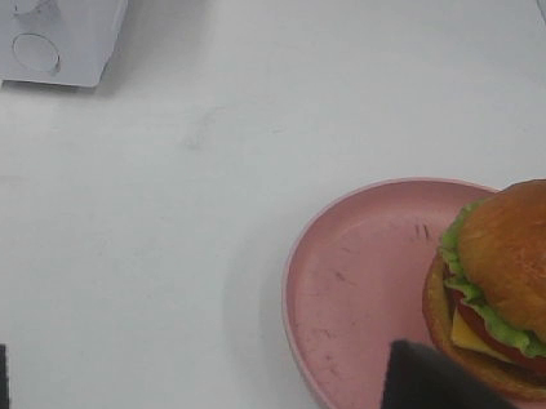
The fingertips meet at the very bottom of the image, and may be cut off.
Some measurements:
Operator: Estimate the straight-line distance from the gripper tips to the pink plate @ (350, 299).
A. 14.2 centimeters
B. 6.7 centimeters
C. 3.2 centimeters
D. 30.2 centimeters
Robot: D
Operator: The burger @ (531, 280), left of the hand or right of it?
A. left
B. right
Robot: B
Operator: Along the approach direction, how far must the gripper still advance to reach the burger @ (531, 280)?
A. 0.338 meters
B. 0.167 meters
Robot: B
